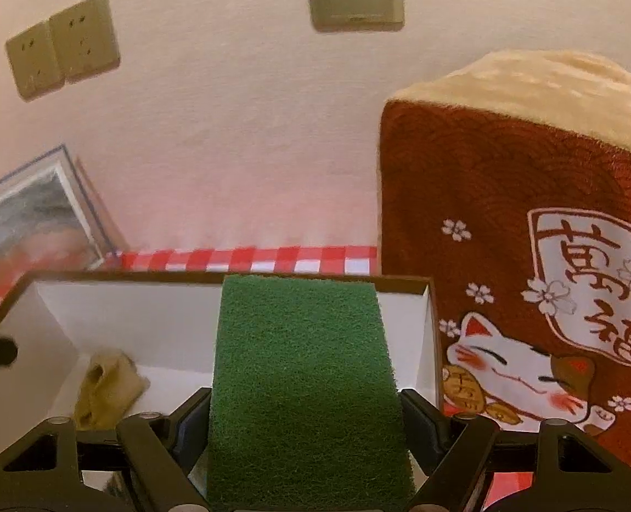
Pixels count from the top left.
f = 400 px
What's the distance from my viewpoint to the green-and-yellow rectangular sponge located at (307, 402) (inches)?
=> The green-and-yellow rectangular sponge located at (307, 402) sits about 4.7in away.
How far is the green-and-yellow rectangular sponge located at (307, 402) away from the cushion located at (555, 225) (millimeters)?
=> I get 143mm.
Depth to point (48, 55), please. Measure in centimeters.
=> Point (48, 55) sits about 37.2cm away.
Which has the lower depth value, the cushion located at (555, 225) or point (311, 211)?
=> The cushion located at (555, 225), I think.
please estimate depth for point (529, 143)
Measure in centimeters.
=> Close to 16.3cm.
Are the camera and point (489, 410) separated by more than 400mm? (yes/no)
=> No.
